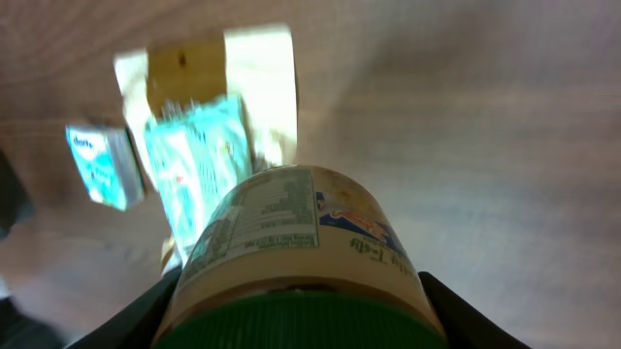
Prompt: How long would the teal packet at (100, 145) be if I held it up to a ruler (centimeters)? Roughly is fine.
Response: approximately 8 centimetres

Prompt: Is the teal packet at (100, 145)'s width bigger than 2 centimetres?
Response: yes

